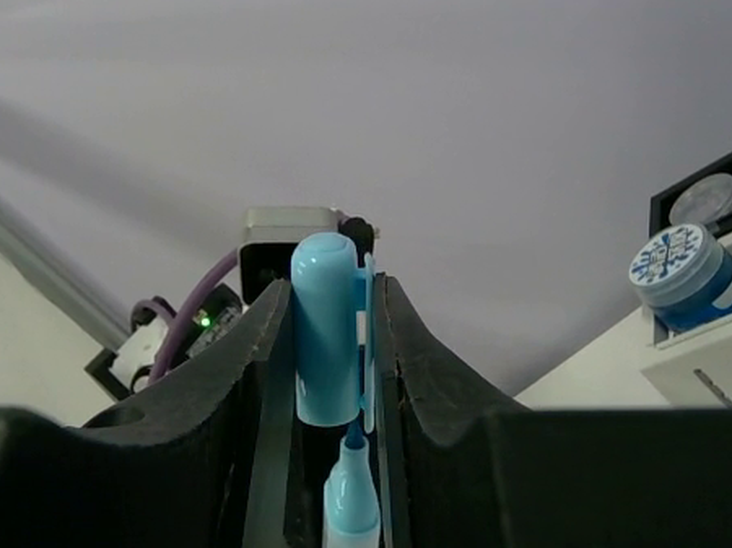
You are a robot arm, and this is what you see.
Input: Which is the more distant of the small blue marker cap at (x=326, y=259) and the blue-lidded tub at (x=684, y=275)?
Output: the blue-lidded tub
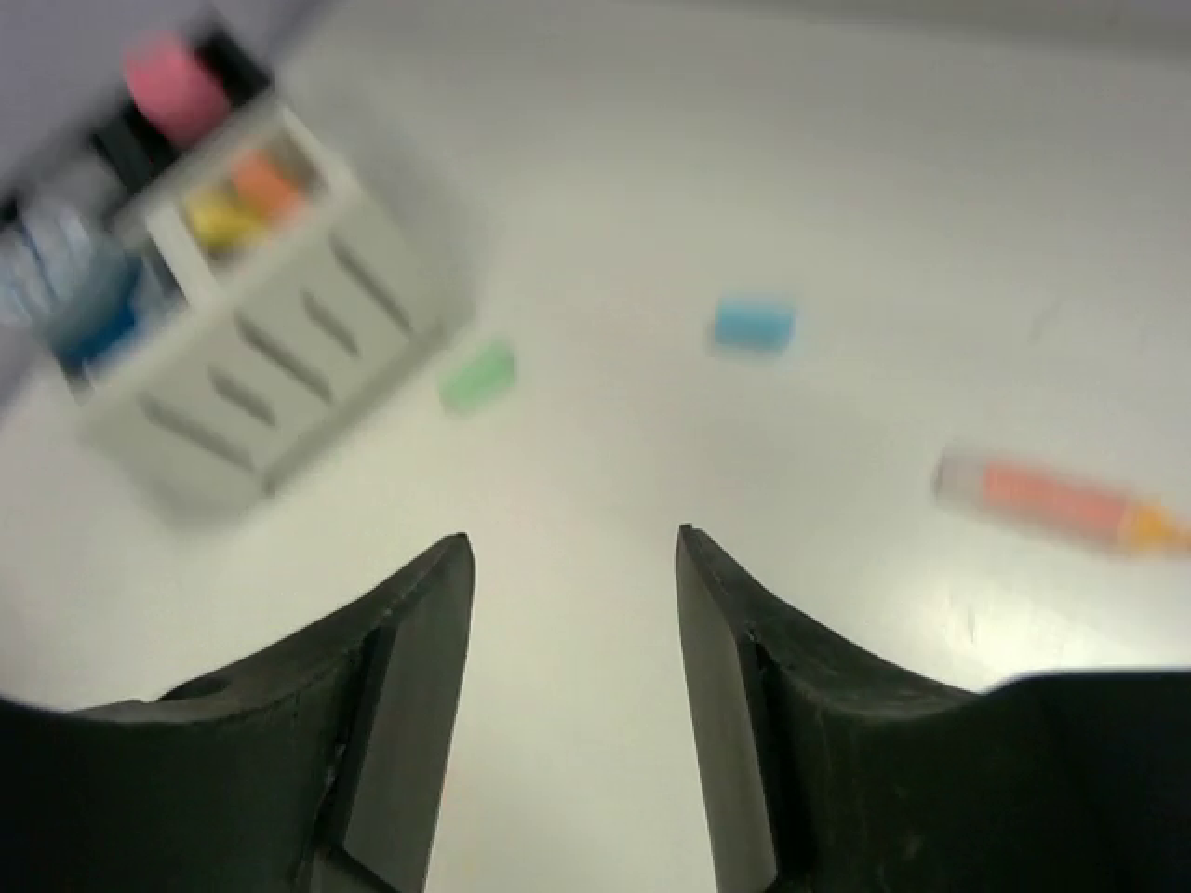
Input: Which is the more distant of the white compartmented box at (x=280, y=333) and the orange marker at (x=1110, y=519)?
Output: the white compartmented box
